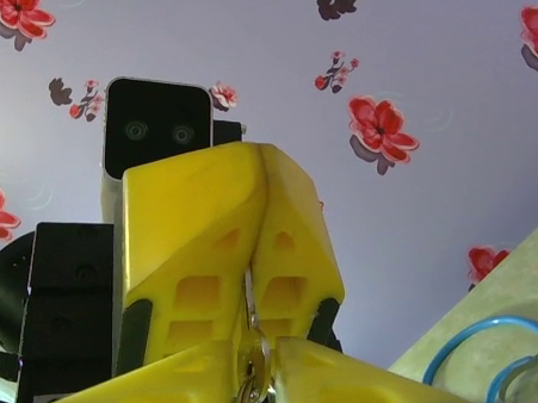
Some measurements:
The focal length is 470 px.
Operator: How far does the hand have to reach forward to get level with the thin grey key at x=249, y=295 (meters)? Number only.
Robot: 0.009
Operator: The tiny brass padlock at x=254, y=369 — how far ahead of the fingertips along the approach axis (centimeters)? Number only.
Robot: 1.0
